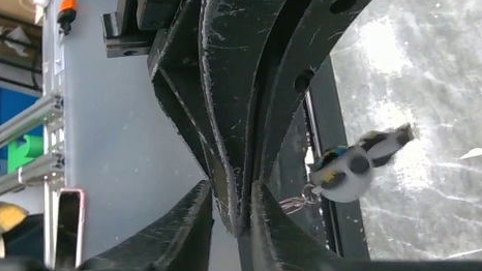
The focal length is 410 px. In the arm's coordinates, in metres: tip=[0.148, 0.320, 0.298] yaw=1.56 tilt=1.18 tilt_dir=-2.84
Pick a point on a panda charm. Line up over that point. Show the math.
Panda charm: at (342, 174)
Spot straight below the gripper: (244, 192)
Error right in the picture ≈ 0.025 m
Error up in the picture ≈ 0.009 m
Picture right, in the arm's axes = (cos(yaw), sin(yaw)) = (cos(1.56), sin(1.56)) = (0.011, 1.000)
Picture up, in the arm's axes = (-sin(yaw), cos(yaw)) = (-1.000, 0.011)
Move = error right × picture right + error up × picture up = 0.025 × (0.011, 1.000) + 0.009 × (-1.000, 0.011) = (-0.009, 0.025) m
New position = tip + move = (0.148, 0.320) + (-0.009, 0.025) = (0.139, 0.345) m
Distance to move = √((-0.009)² + 0.025²) = 0.027 m
Lined up before moving (within 0.02 m)? 0.027 ≥ 0.02, so no
